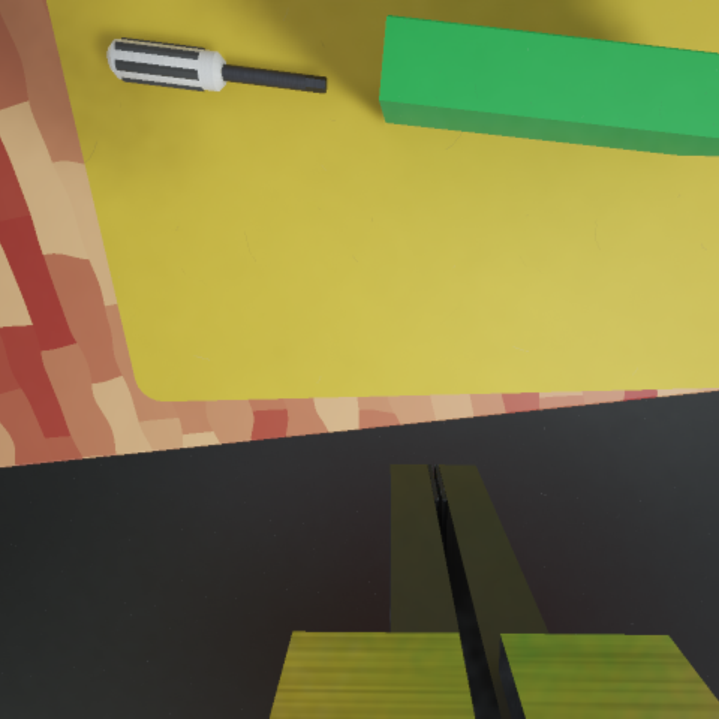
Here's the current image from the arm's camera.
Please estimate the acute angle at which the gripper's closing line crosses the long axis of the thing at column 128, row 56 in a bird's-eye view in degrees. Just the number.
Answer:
7
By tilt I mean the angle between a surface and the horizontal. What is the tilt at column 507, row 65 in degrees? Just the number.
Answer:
0
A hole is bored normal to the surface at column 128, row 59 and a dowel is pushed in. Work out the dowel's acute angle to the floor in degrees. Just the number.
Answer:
83
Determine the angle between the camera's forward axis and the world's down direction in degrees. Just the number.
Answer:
22
